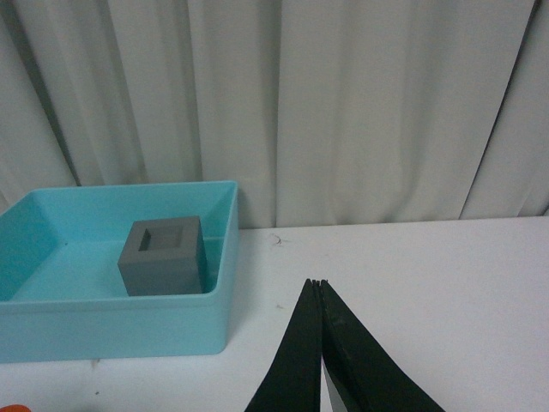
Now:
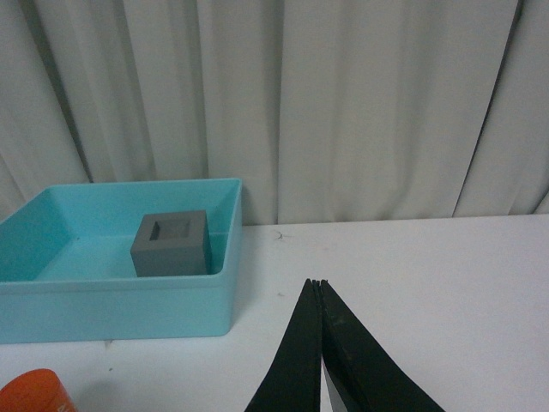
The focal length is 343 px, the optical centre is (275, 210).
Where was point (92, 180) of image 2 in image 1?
[79, 182]
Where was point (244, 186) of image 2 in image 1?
[240, 189]
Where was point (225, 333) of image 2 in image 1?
[220, 350]
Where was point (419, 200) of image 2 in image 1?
[424, 202]
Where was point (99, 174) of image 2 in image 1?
[86, 176]
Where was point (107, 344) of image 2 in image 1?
[94, 364]
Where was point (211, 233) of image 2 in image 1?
[205, 239]
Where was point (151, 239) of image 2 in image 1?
[140, 249]
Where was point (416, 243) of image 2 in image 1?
[422, 248]
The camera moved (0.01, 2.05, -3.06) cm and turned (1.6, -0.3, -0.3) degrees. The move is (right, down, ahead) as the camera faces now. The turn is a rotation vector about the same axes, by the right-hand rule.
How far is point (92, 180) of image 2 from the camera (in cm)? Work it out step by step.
In image 1: (79, 182)
Lens distortion: small
Without the rotation = (79, 182) rotated by (-1.6, 0.3, 0.3) degrees = (82, 191)
Disparity in y = 191 - 180 = 11 px
Pixels from centre = 191 - 210 = -19 px
Depth = (focal length * move down - pixels from centre * move ahead) / disparity = (343 * 2.05 - (-19) * (-3.06)) / 11 = (703.15 - 58.14) / 11 = 645.01 / 11 = 58.6 cm
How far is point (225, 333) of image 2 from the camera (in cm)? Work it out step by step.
In image 1: (220, 350)
Lens distortion: small
Without the rotation = (220, 350) rotated by (-1.6, 0.3, 0.3) degrees = (220, 361)
Disparity in y = 361 - 333 = 28 px
Pixels from centre = 361 - 210 = 151 px
Depth = (focal length * move down - pixels from centre * move ahead) / disparity = (343 * 2.05 - 151 * (-3.06)) / 28 = (703.15 - (-462.06)) / 28 = 1165.21 / 28 = 41.6 cm
